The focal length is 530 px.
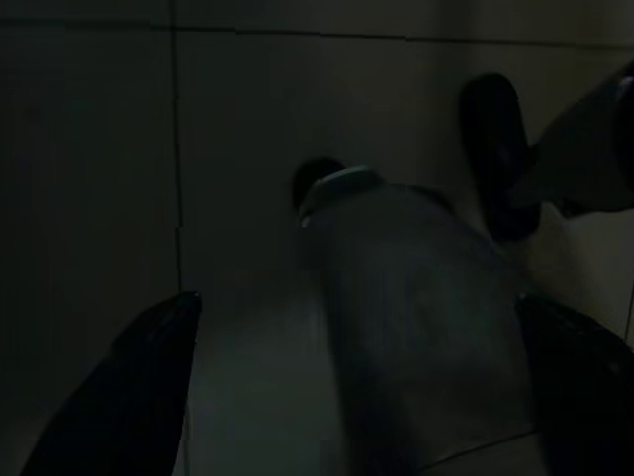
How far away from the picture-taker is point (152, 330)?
90mm

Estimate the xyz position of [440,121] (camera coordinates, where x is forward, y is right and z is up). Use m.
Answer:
(0.625, 0.144, 0.136)

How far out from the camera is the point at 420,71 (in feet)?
2.00

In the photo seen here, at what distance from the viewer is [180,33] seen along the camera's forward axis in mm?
577

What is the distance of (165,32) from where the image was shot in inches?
22.63

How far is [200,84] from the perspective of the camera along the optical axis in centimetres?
59.0

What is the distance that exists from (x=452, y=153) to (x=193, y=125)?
0.30 meters

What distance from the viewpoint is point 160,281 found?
636 millimetres

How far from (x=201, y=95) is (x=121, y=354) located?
546mm

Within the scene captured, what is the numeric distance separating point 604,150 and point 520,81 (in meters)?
0.33

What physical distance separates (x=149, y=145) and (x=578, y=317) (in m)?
0.57

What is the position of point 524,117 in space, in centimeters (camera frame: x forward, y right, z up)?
(63.4, 24.6, 14.3)

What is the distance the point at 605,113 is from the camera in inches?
12.49

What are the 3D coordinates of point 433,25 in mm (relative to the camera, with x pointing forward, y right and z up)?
(600, 131, 237)

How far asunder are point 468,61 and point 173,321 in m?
0.59

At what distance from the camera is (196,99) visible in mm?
593

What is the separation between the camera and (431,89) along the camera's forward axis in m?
0.62

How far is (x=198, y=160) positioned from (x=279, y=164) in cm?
9.2
